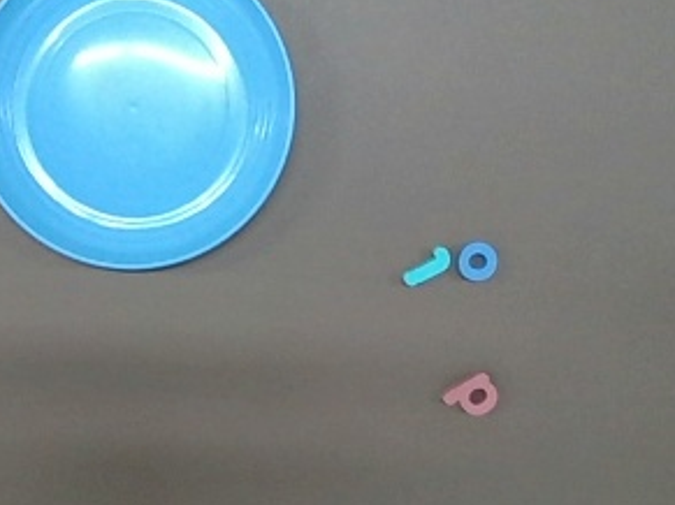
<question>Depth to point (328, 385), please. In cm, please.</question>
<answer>58.6 cm.</answer>
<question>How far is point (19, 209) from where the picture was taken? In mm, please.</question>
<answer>528 mm.</answer>
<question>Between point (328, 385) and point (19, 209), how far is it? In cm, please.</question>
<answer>22.5 cm.</answer>
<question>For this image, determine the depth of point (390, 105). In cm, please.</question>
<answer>57.2 cm.</answer>
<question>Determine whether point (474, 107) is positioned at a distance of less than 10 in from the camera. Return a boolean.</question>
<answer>False</answer>
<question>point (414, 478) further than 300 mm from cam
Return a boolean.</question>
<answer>True</answer>
